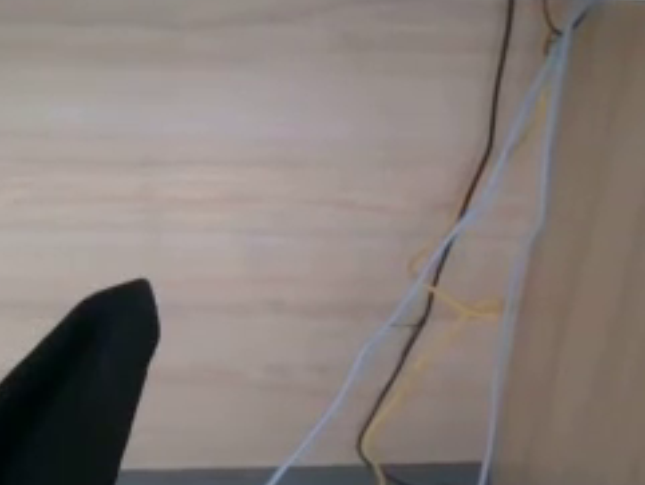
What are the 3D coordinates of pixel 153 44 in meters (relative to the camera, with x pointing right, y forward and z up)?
(-0.155, 0.909, 0.186)

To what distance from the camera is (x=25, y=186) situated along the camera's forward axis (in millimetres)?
1021

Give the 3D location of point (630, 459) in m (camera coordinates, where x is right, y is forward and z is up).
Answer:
(0.243, 0.665, -0.170)

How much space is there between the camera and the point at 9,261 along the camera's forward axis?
1.090m

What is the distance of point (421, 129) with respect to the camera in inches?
37.18

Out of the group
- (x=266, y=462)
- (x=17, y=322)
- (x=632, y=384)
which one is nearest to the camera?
(x=632, y=384)

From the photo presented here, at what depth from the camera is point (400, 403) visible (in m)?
1.227

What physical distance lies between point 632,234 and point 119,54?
0.524 metres

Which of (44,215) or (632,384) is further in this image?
(44,215)

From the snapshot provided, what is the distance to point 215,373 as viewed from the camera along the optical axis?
1.207m

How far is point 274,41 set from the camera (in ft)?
2.945

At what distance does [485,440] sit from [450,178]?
47.6 cm

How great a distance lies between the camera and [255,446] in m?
1.303

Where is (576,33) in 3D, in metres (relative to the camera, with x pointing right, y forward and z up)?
(0.240, 0.832, 0.193)

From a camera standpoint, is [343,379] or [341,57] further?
[343,379]

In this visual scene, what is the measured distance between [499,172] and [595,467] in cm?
34.2

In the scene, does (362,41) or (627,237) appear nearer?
(627,237)

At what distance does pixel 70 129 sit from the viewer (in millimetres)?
974

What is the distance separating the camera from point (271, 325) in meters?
1.141

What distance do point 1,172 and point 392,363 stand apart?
0.513m

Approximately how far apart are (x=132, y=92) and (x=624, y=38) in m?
0.486

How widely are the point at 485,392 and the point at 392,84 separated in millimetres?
490

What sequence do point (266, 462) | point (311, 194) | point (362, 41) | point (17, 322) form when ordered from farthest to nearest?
point (266, 462) → point (17, 322) → point (311, 194) → point (362, 41)
